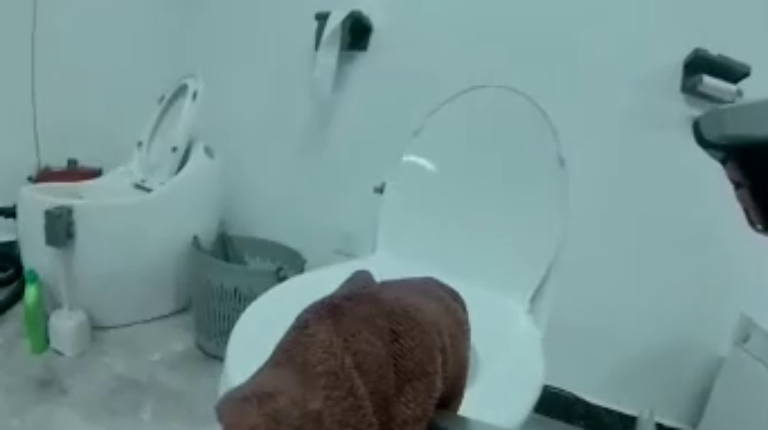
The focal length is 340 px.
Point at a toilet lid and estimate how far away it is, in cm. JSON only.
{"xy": [474, 201], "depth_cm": 64.6}
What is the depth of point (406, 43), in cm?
101.0
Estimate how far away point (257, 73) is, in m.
1.278
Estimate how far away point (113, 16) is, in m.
1.206
